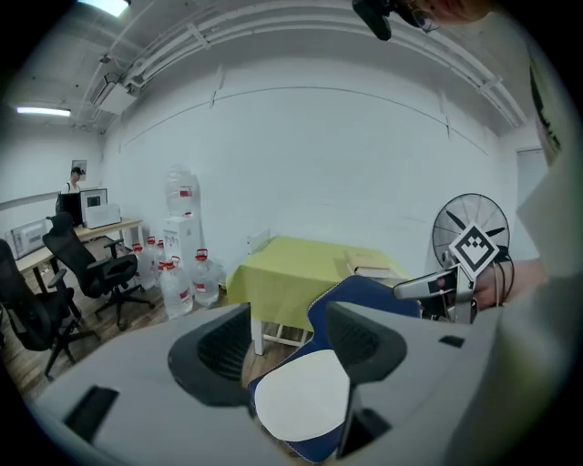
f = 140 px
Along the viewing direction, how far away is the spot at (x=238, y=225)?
1337 mm

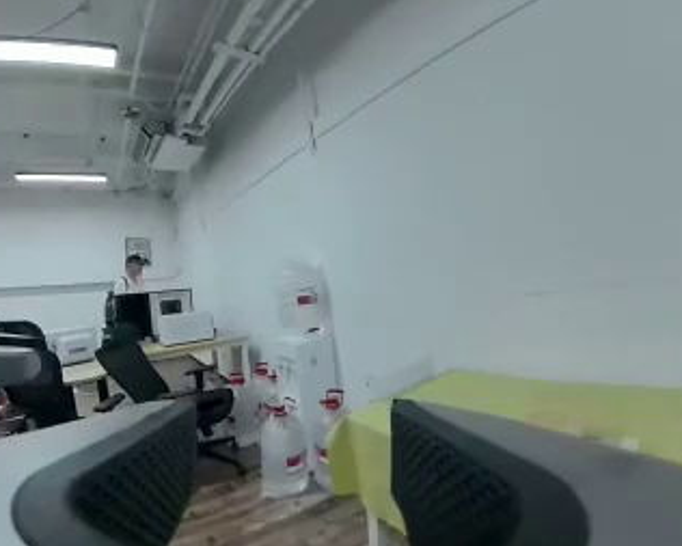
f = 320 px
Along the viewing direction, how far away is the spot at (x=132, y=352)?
2177 mm

